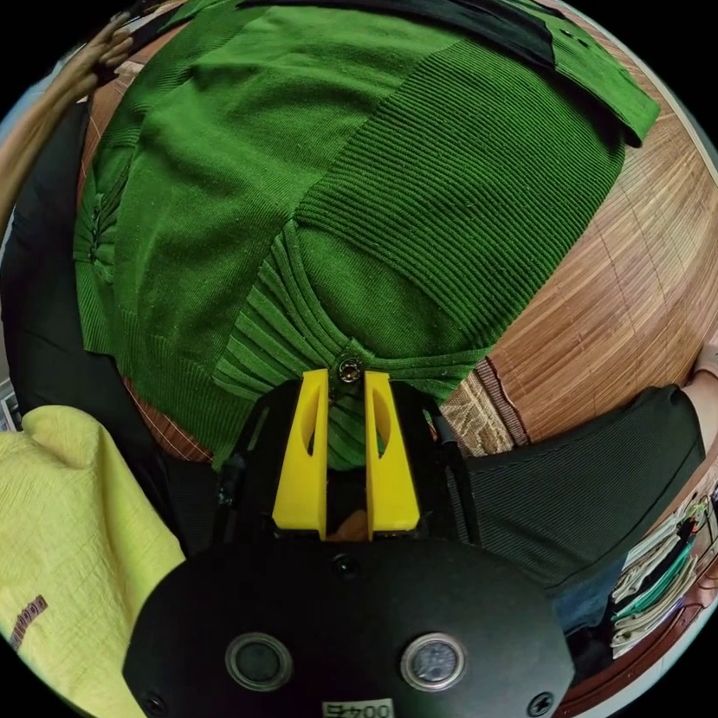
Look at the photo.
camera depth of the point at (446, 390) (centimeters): 16.2
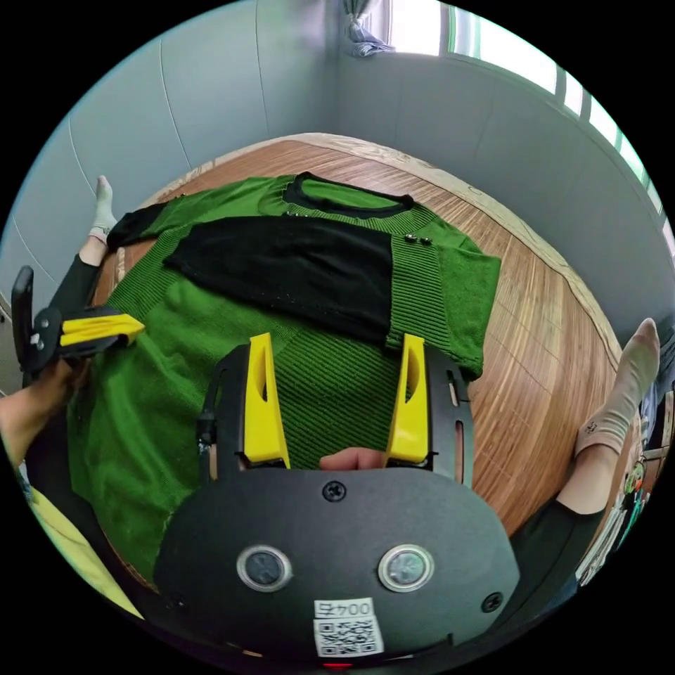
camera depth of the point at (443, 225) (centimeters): 27.0
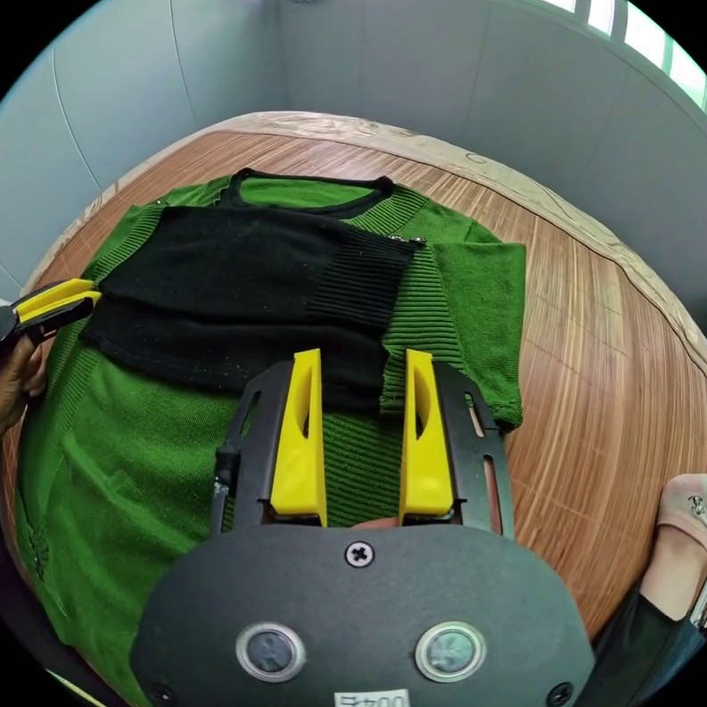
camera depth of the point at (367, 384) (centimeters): 17.5
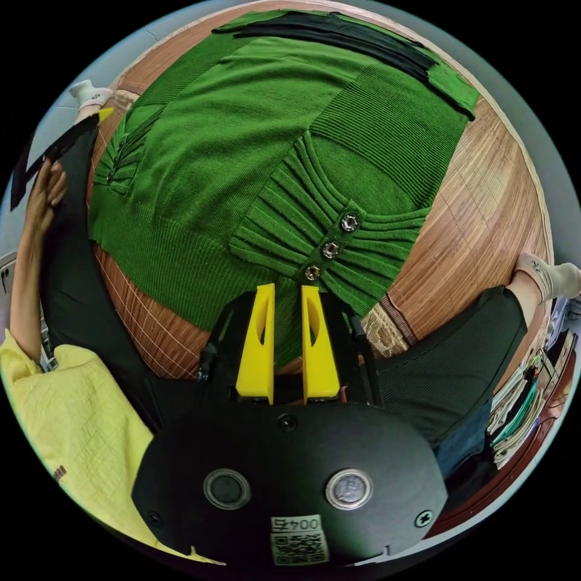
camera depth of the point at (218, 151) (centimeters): 13.4
